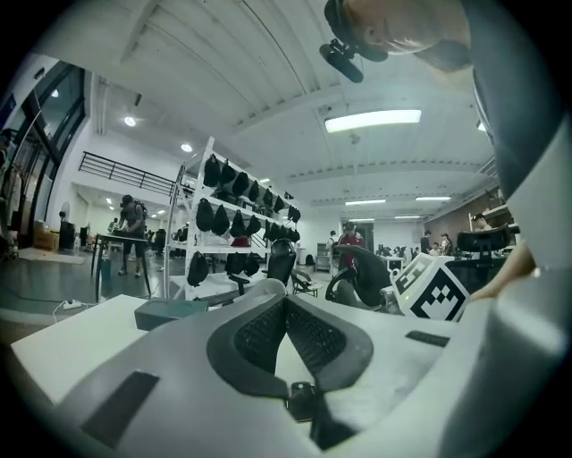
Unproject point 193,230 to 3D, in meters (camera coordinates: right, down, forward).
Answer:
(-0.701, 0.014, 0.925)

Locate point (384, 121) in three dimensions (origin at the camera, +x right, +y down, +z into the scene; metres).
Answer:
(1.179, -1.270, 1.124)

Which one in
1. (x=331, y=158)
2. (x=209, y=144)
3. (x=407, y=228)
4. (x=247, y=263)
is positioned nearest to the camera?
(x=209, y=144)

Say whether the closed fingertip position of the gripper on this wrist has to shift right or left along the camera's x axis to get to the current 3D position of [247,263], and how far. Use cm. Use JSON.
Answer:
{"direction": "left", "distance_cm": 41.8}

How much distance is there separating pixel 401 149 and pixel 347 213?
352.3cm

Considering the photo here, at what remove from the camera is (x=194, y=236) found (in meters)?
0.927

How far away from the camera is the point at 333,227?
16.273ft

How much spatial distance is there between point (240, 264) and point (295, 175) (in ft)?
9.399

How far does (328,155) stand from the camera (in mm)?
2476

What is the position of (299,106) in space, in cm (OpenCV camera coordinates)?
(18.1, -148.1, 129.7)

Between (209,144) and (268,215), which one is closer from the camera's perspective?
(209,144)

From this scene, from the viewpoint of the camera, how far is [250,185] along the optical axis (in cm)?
158.3

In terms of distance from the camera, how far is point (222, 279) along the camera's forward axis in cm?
139.8

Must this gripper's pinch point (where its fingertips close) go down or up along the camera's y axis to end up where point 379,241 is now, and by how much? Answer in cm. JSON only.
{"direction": "down", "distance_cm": 48.8}

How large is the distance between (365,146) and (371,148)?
0.527 feet

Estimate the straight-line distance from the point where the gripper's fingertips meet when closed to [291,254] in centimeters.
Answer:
126.9

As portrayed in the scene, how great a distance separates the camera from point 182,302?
41.5 centimetres

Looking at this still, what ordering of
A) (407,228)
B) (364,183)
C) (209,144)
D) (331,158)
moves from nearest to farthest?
(209,144) → (331,158) → (364,183) → (407,228)

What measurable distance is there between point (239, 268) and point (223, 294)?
0.938 ft

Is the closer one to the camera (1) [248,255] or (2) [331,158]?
(1) [248,255]

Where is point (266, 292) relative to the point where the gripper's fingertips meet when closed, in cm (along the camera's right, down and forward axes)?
(-16.6, 50.3, 100.5)

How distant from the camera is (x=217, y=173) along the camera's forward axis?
3.409 ft

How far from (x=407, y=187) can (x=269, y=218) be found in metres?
4.226

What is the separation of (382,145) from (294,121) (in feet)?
5.386

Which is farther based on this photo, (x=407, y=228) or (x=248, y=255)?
(x=407, y=228)

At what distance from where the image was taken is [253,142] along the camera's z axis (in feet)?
7.294

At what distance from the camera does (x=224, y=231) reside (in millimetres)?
1140
